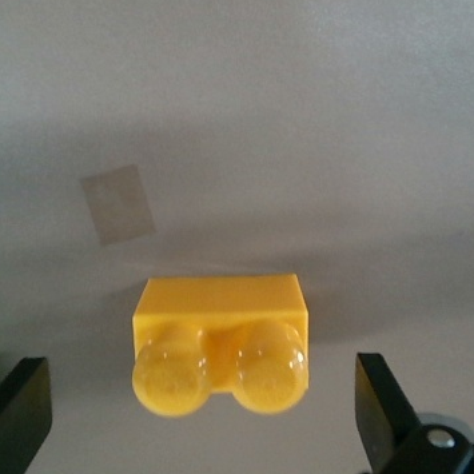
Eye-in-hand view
Question: For a straight-on approach to the yellow block at (228,334), what lateral and vertical repositioning does the gripper need first? Use cm. Return JSON. Positive means left and down.
Answer: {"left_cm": -0.7, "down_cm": -0.2}

Question: By how much should the gripper move forward to bring its tips level with the yellow block at (228,334)? Use cm. Return JSON.
Answer: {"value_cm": 1.9}

